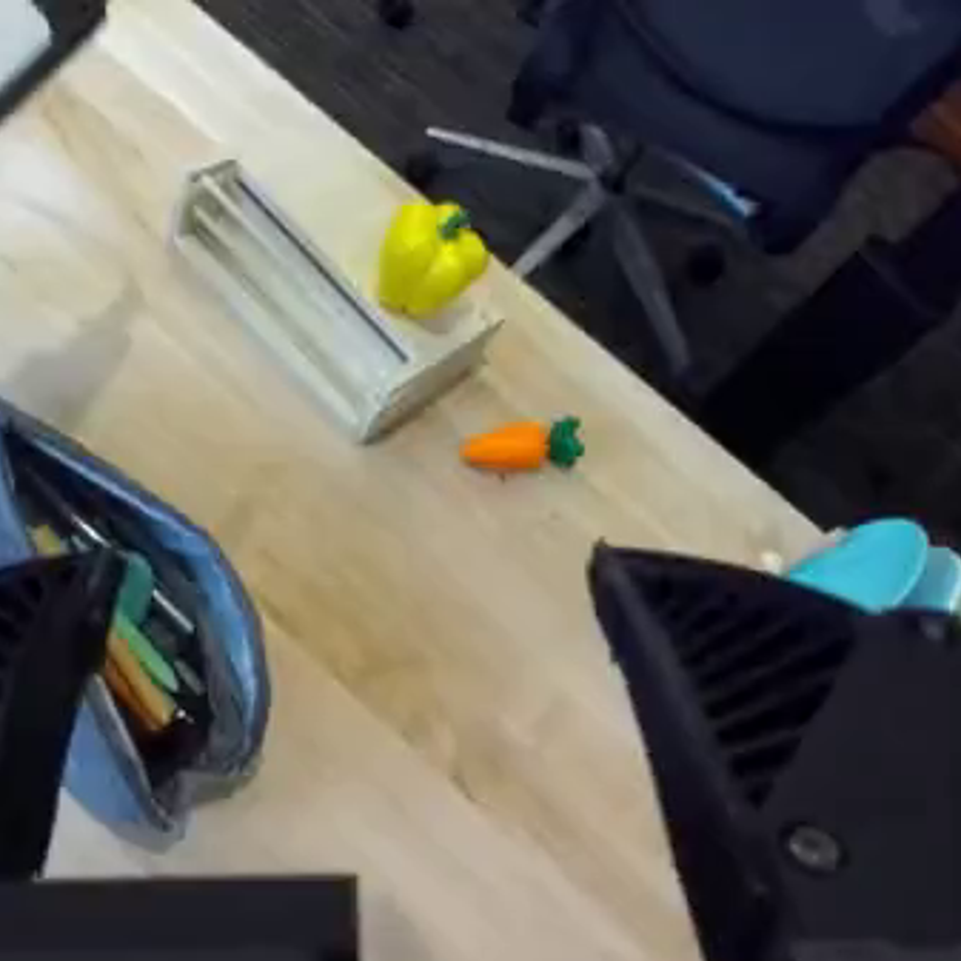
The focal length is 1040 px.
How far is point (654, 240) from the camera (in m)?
2.040
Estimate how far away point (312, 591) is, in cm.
58.2
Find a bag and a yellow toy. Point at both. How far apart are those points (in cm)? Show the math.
Bag: at (232, 645), depth ≈ 47.7 cm
Yellow toy: at (426, 258), depth ≈ 57.4 cm
Offset in the image plane ≈ 22.2 cm
Depth offset = 57.4 - 47.7 = 9.7 cm
Total distance = sqrt(offset in the image plane^2 + depth offset^2) = sqrt(22.2^2 + 9.7^2) = 24.2 cm
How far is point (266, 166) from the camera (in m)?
0.639
